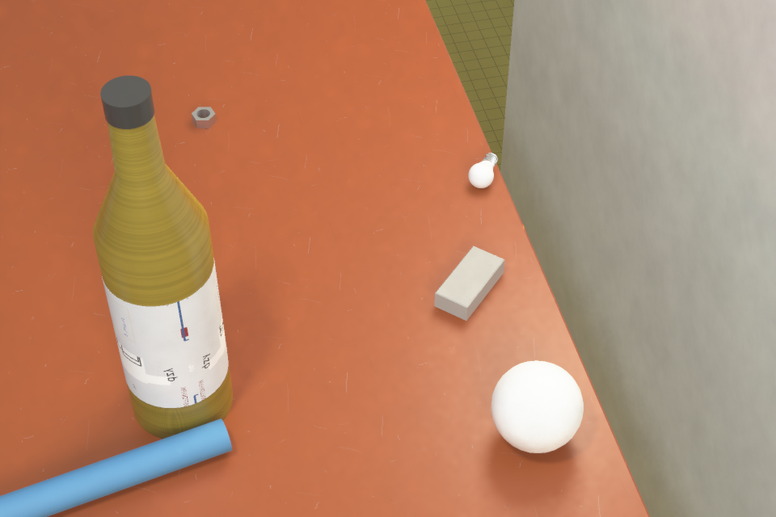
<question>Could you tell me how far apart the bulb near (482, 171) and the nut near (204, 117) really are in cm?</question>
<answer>27.3 centimeters.</answer>
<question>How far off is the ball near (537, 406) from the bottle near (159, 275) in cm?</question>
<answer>27.9 centimeters.</answer>
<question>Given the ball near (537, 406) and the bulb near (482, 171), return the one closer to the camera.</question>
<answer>The ball.</answer>
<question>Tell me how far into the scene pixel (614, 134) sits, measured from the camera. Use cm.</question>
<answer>146.8 centimeters.</answer>
